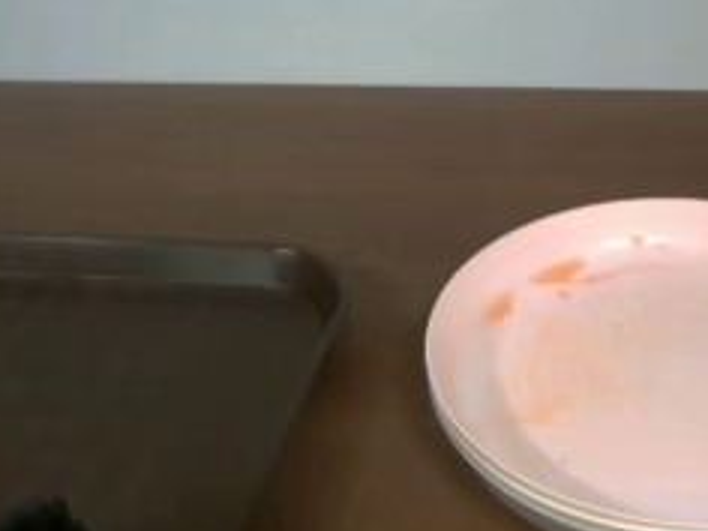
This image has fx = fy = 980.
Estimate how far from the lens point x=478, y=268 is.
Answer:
402 millimeters
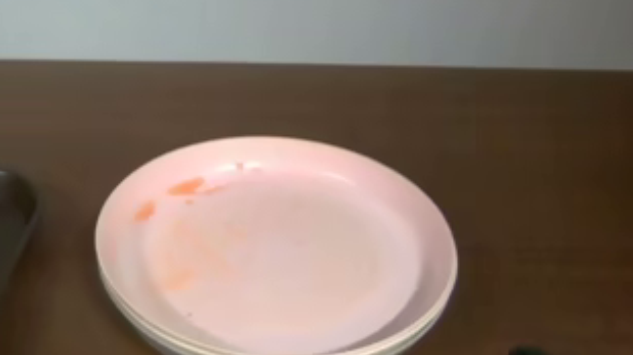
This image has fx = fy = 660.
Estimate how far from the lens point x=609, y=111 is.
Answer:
578 millimeters
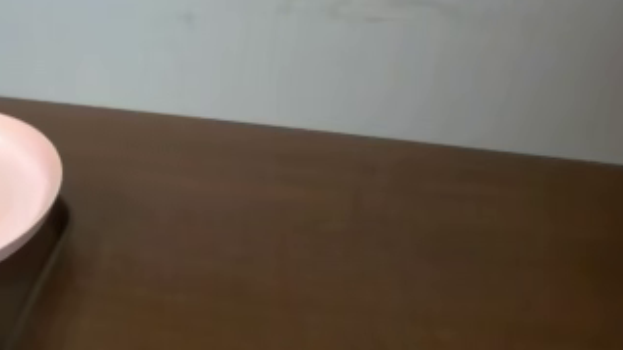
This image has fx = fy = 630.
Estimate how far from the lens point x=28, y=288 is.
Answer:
356 millimeters
